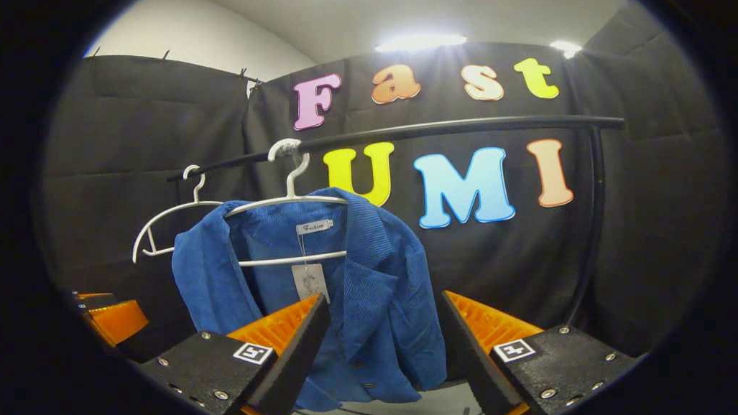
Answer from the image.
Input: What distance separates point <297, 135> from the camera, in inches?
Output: About 43.1 inches.
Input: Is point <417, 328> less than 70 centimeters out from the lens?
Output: Yep.
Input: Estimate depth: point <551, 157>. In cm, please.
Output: About 69.6 centimeters.
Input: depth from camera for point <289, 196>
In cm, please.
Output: About 31.5 centimeters.
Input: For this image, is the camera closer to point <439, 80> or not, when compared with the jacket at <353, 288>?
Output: Nope.
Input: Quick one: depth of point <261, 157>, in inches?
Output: About 13.7 inches.
